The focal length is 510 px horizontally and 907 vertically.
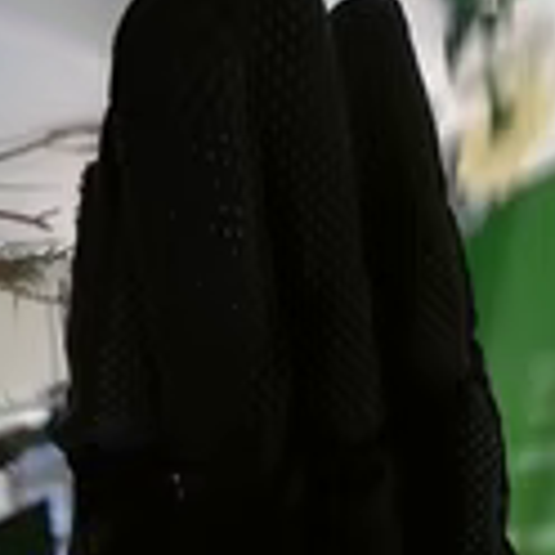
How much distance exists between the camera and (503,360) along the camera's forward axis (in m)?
1.295

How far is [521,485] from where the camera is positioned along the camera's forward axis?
4.153ft

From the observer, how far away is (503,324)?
129.5 cm

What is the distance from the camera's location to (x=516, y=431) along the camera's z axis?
1.276 m
